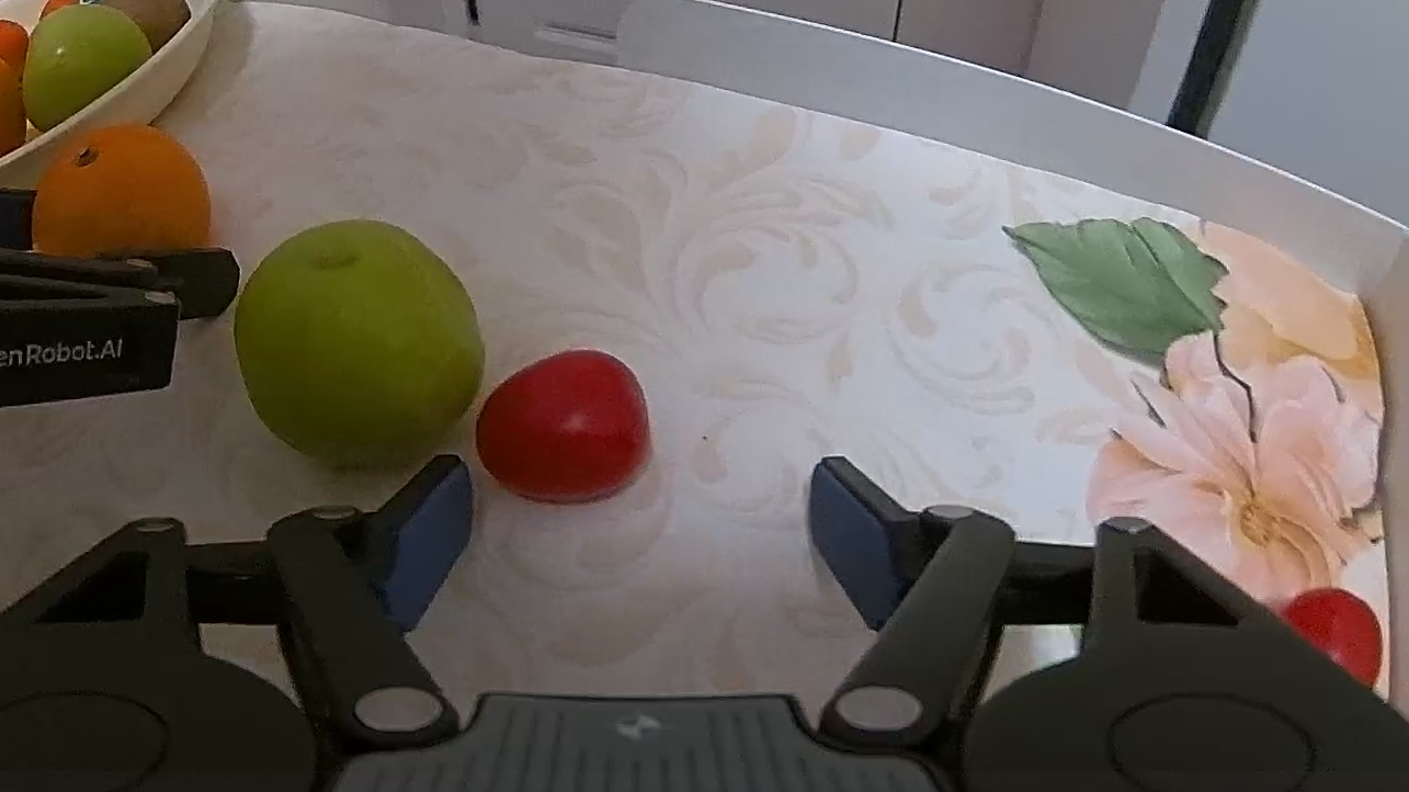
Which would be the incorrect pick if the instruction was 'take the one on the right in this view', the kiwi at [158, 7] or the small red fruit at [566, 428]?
The kiwi
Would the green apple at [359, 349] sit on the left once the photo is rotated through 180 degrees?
No
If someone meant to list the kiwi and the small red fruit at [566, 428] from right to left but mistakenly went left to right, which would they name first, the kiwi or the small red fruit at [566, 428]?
The kiwi
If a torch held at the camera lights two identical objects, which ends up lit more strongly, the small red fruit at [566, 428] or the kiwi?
The small red fruit
